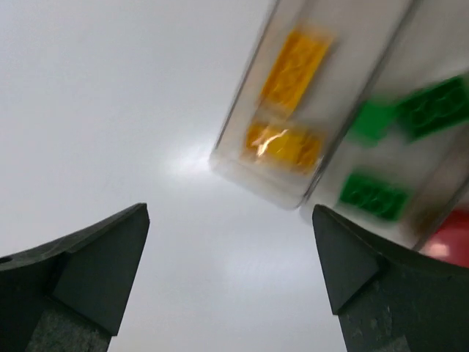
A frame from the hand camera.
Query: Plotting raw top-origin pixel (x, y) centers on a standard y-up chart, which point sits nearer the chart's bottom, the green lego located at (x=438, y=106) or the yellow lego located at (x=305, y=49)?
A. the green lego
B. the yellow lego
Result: B.
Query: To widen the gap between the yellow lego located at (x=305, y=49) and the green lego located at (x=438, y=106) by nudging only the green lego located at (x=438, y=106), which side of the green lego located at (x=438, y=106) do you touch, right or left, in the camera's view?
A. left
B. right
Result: A.
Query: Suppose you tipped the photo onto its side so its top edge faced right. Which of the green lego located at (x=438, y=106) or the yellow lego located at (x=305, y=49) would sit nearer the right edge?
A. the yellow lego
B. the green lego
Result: A.
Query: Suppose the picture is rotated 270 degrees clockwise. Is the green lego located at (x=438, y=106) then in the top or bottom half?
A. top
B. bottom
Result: A.
